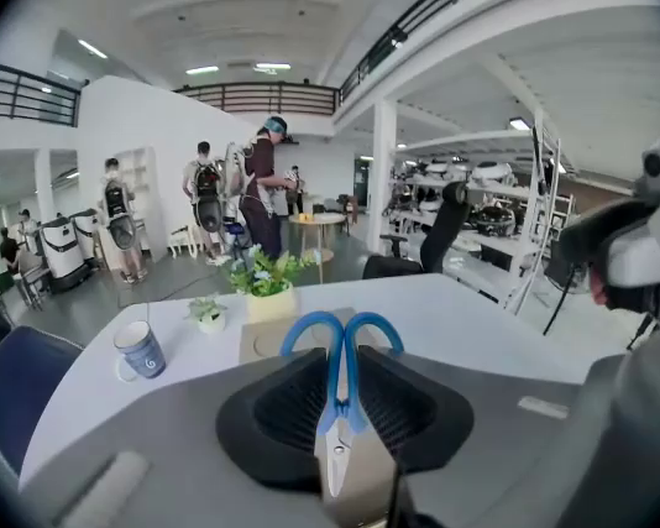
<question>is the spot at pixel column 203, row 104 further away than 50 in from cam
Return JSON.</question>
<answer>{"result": true}</answer>
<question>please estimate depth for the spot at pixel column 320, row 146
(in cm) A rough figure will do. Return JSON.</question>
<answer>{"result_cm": 496}</answer>
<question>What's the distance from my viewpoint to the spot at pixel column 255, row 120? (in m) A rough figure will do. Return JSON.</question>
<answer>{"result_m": 3.60}</answer>
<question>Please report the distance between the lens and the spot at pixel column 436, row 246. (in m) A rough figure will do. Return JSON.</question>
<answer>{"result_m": 1.18}</answer>
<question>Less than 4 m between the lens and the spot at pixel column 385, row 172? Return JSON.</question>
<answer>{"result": true}</answer>
